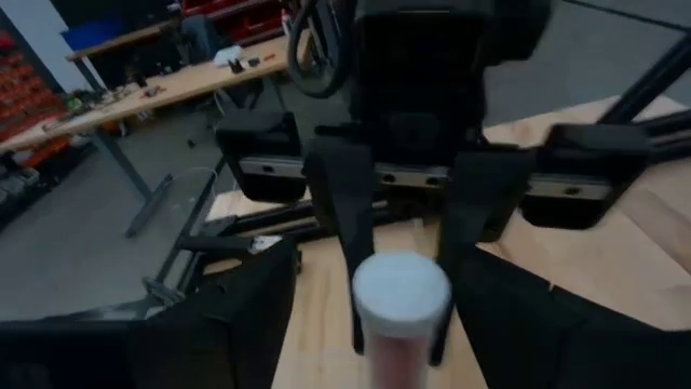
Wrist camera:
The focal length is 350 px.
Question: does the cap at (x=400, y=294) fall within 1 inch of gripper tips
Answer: Yes

